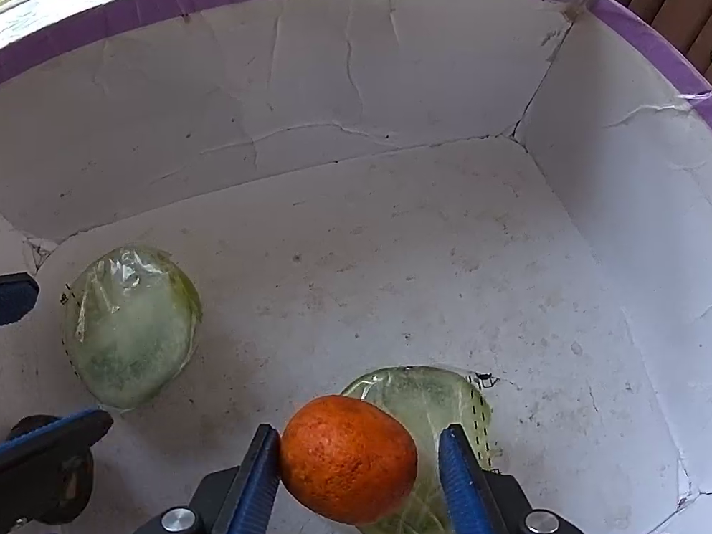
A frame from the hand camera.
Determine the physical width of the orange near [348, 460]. The orange near [348, 460] is roughly 1.5 inches across.
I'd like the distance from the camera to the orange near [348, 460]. The orange near [348, 460] lies at roughly 4.1 inches from the camera.
